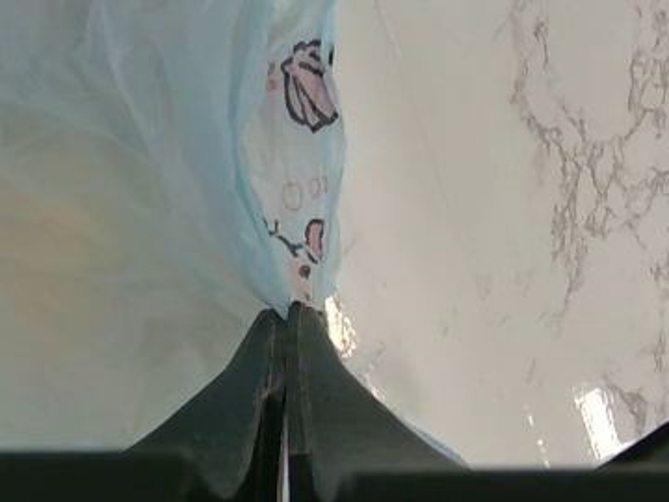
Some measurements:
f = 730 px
- Tell which is farther away: the spot at (597,203) or the spot at (279,153).
- The spot at (597,203) is further.
- How far is the spot at (93,201) away from the spot at (136,125)?
- ~0.039 m
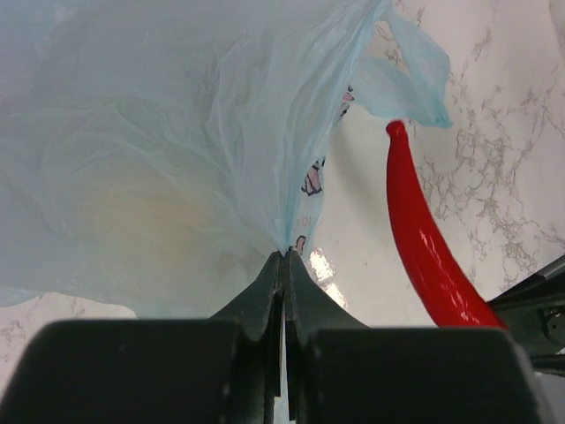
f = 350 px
- Tell which is farther away: the spot at (92,289) or the spot at (417,266).
- The spot at (92,289) is further.
- How far is the spot at (205,225) away from the spot at (33,172)?
- ~0.148 m
